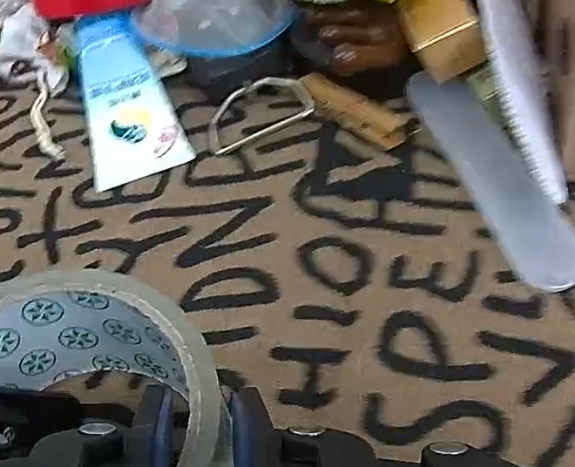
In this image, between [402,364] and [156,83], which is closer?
[402,364]

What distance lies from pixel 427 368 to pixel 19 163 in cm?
22.3

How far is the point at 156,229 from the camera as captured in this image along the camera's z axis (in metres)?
0.264

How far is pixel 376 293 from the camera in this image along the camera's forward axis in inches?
9.00

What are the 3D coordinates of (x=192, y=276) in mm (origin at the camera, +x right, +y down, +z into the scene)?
(-35, 16, 244)

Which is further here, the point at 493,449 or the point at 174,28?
the point at 174,28

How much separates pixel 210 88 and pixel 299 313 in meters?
0.144

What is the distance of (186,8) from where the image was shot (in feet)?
1.124

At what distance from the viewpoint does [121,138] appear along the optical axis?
0.987 ft

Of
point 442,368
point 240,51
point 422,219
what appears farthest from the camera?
point 240,51

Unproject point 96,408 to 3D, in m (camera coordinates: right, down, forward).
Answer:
(-0.062, 0.057, 0.201)

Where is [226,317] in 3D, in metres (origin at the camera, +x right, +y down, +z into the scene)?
(-0.021, 0.029, 0.227)

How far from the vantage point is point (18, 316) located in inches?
6.64

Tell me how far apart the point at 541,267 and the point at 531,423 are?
62 mm

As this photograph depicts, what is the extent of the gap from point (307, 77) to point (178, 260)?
0.384 feet

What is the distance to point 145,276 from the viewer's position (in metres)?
0.245

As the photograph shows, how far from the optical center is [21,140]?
32.2 cm

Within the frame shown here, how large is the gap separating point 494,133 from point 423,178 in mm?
38

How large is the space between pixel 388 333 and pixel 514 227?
2.64 inches

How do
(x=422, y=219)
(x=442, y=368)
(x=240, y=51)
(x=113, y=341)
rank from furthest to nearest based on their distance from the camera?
(x=240, y=51) > (x=422, y=219) > (x=442, y=368) > (x=113, y=341)

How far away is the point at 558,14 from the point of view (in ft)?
0.908

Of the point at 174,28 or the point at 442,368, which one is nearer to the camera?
the point at 442,368

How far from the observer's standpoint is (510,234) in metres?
0.237
